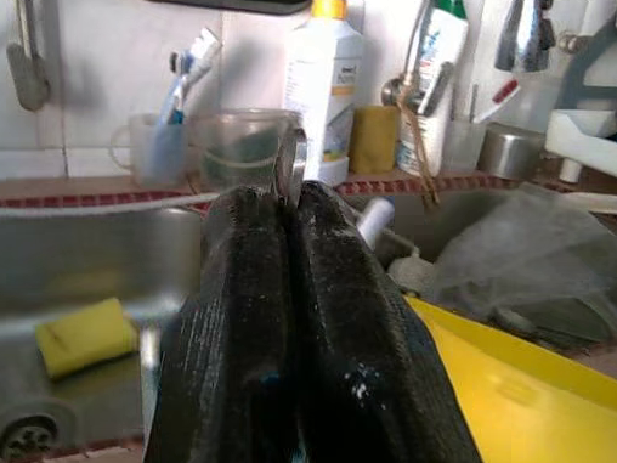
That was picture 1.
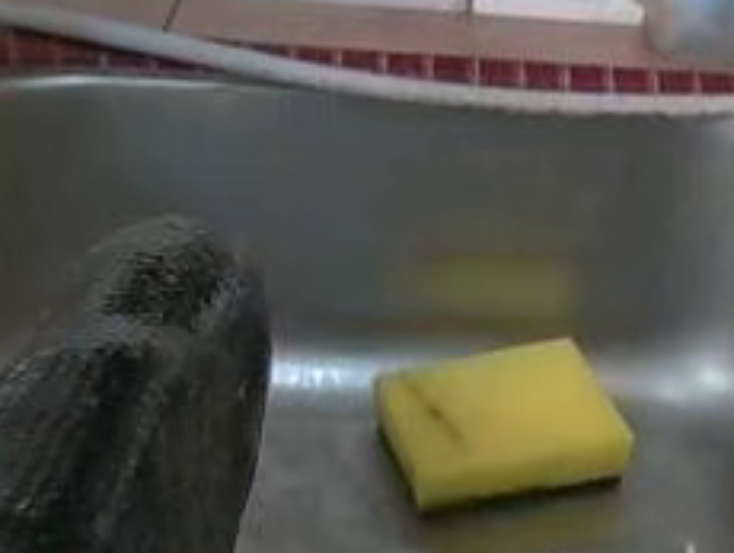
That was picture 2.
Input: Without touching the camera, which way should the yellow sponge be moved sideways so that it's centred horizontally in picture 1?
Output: Right
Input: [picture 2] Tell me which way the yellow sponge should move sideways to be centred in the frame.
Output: Left
